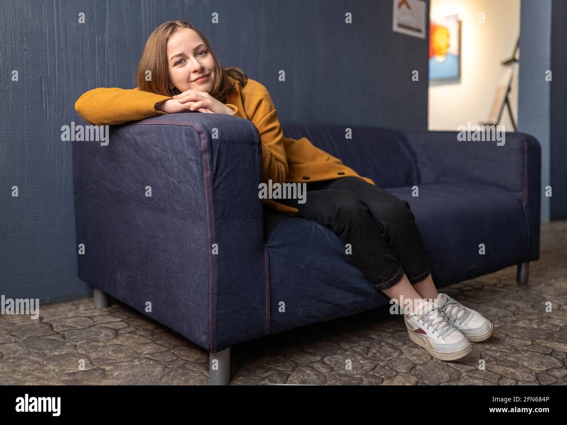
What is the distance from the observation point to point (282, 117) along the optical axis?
256 cm

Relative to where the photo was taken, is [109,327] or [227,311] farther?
[109,327]

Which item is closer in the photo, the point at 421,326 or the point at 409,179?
the point at 421,326

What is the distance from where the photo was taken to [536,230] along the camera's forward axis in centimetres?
219

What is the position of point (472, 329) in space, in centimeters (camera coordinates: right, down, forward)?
(55, 34, 158)

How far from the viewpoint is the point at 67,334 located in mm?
1645

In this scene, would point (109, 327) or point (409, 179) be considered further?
point (409, 179)

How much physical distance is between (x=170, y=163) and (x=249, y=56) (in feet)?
4.12

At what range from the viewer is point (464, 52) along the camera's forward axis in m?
5.67

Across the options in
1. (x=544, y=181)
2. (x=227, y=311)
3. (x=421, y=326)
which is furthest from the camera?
(x=544, y=181)

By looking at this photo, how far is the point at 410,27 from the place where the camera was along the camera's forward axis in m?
3.16

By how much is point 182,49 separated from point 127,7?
0.60 meters

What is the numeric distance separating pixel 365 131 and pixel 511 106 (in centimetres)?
356

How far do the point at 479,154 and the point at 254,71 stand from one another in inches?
41.2

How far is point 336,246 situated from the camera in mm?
1446

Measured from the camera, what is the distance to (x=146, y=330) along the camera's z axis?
1.69 m

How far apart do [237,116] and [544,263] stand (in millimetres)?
1981

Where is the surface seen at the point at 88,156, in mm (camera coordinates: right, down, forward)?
(-623, -179, 1709)

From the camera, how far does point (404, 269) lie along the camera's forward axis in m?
1.52

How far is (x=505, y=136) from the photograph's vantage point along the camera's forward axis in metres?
2.19

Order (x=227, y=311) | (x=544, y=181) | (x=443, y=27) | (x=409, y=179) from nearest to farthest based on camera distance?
(x=227, y=311) < (x=409, y=179) < (x=544, y=181) < (x=443, y=27)

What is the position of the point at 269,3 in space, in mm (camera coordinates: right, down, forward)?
(-63, -951, 2435)

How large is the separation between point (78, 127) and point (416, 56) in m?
2.18
